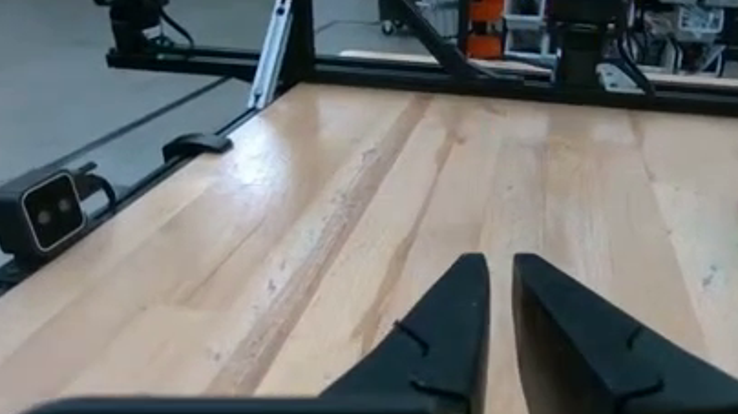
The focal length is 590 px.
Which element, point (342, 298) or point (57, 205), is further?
point (57, 205)

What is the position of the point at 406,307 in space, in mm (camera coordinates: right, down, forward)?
(24, 62, 368)

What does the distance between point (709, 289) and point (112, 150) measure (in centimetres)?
270.2

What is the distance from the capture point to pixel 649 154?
560 millimetres

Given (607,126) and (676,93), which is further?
(676,93)

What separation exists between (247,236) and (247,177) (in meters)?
0.096

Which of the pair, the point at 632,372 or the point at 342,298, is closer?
the point at 632,372

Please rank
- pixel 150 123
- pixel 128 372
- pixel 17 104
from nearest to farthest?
pixel 128 372
pixel 150 123
pixel 17 104

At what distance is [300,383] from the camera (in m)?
0.317

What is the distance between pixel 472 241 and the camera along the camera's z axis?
43.0 cm

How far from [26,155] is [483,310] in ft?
9.776

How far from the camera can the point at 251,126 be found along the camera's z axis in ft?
2.100

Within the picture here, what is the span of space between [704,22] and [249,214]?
7.073 ft

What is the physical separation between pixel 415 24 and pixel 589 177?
1.038ft

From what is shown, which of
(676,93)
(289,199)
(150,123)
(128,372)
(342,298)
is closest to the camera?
(128,372)

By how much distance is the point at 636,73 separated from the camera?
690 mm

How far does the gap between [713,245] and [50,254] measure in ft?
1.535

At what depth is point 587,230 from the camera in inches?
17.23

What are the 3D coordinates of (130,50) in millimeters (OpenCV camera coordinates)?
(-326, -218, 846)

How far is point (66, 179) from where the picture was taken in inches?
16.99

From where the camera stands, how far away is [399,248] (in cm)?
42.6

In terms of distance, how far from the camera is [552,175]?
0.520m

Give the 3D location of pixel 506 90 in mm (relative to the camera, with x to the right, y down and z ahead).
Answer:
(170, -144, 705)
